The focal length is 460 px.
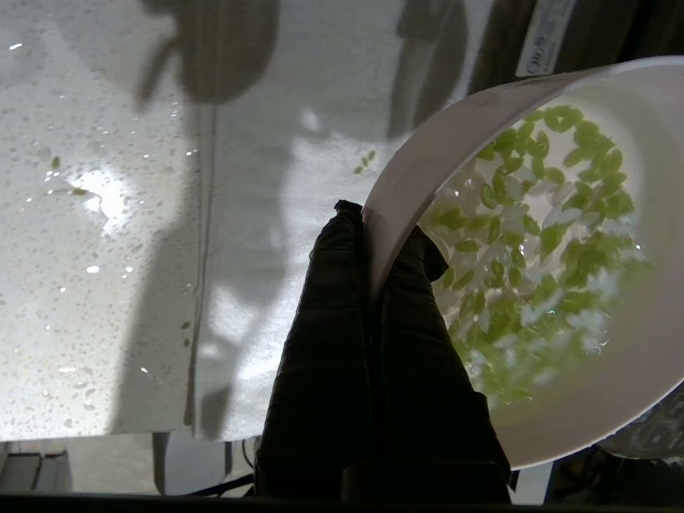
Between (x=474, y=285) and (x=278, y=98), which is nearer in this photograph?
(x=474, y=285)

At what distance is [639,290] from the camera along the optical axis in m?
0.177

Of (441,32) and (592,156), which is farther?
(441,32)

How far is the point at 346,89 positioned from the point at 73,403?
310 millimetres

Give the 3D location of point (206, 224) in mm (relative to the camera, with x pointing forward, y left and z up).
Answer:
(341, 99, 24)

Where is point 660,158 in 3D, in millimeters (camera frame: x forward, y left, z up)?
(156, -101, 31)

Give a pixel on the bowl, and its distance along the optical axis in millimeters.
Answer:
(679, 342), 171 millimeters

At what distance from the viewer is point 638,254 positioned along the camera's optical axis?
17.5cm

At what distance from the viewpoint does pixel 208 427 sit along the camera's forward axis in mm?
396

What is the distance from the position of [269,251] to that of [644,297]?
256 mm

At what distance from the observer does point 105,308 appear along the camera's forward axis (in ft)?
1.073

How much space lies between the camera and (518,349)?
17.9cm

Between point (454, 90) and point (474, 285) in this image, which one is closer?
point (474, 285)

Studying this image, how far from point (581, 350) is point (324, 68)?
0.254 meters

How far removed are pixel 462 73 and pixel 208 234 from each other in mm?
237

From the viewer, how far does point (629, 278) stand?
177mm

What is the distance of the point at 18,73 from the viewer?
0.862 ft

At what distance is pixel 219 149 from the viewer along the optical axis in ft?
1.074
